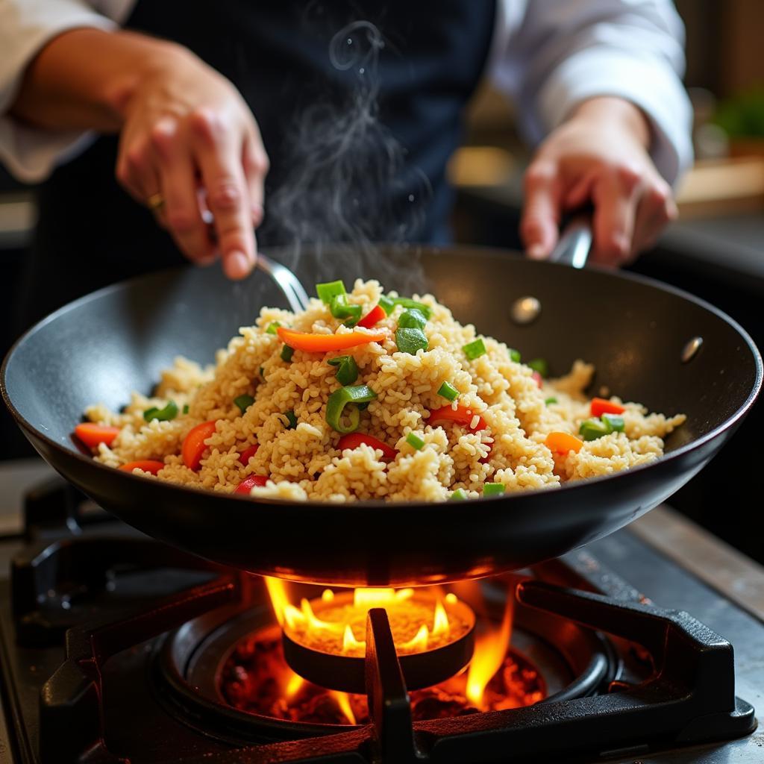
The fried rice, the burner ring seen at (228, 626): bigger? The fried rice.
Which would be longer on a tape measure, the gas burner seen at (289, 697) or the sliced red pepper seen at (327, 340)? The gas burner.
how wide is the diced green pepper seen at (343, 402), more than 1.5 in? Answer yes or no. No.
